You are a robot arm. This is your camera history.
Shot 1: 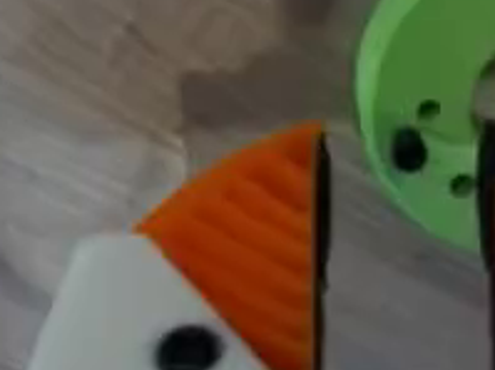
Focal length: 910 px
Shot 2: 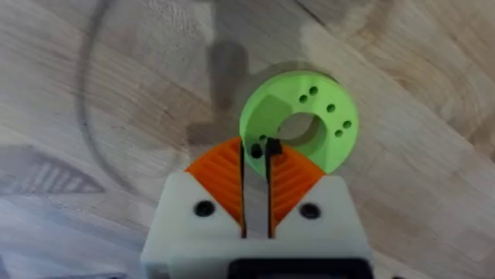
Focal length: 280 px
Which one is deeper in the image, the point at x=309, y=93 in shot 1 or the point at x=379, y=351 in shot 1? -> The point at x=379, y=351 in shot 1.
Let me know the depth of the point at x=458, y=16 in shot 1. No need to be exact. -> 0.20 m.
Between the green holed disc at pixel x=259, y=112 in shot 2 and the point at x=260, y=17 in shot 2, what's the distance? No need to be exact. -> 0.06 m.
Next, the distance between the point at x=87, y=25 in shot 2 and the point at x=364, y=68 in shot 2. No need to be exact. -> 0.19 m.
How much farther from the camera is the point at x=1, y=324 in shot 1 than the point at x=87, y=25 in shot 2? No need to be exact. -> 0.09 m.
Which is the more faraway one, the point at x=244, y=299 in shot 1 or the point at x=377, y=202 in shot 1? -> The point at x=377, y=202 in shot 1.
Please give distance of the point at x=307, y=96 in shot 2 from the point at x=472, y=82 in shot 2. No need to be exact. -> 0.14 m.
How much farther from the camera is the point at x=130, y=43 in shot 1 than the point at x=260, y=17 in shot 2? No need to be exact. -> 0.04 m.
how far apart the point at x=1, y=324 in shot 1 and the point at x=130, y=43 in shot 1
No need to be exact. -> 0.09 m.
